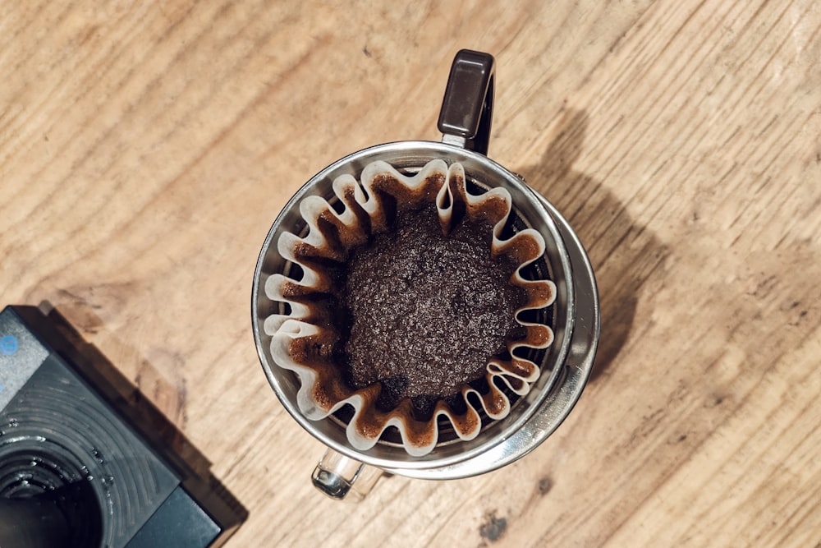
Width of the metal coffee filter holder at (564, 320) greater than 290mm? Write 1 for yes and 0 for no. 0
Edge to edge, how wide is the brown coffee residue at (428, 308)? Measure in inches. ~2.7in
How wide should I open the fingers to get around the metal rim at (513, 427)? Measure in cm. ~11.9cm
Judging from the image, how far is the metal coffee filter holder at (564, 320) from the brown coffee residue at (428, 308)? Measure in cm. ~5.5cm
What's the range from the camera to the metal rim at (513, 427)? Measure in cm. ~30.9cm
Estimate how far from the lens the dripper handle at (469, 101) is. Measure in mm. ~320mm
